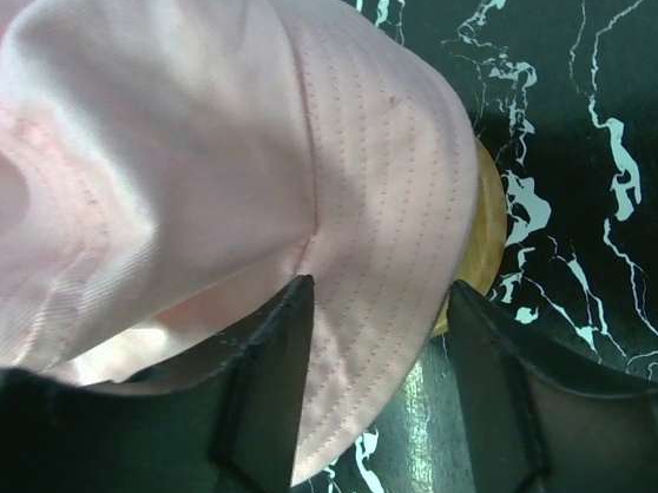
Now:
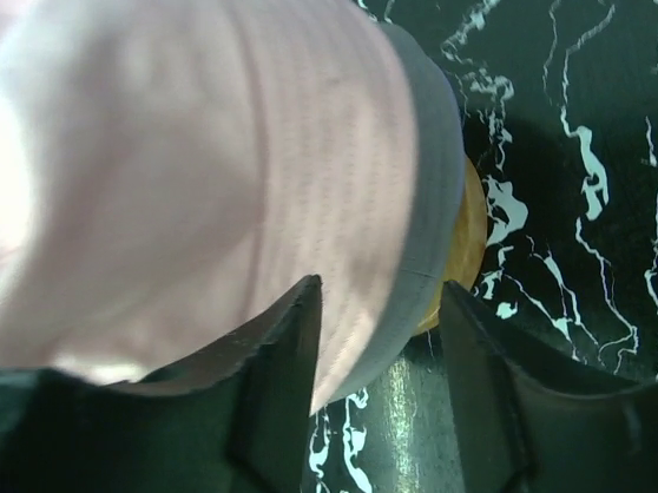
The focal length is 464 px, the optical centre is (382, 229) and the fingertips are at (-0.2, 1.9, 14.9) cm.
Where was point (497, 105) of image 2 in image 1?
[518, 93]
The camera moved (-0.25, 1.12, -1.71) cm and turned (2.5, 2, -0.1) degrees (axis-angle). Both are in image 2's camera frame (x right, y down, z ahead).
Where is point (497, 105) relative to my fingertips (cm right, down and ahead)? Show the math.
Same point in image 1: (518, 93)
Lens distortion: small
Without the rotation = (518, 93) rotated by (-2.5, -2, 0.1) degrees = (499, 116)
Disparity in y = 116 - 105 = 11 px
Pixels from centre = 116 - 229 = -113 px
Depth = (focal length * move down - pixels from centre * move ahead) / disparity = (464 * 1.12 - (-113) * (-1.71)) / 11 = (519.68 - 193.23) / 11 = 326.45 / 11 = 29.7 cm
Right of the camera = (x - centre x) * depth / focal length = (497 - 382) * 29.7 / 464 = 7.4 cm
Down from the camera = (y - centre y) * depth / focal length = (105 - 229) * 29.7 / 464 = -7.9 cm
Offset = (right, down, depth) - fingertips = (7.4, -7.9, 29.7) - (-0.2, 1.9, 14.9) = (7.6, -9.8, 14.8) cm
Is that point where the fingertips would close? no
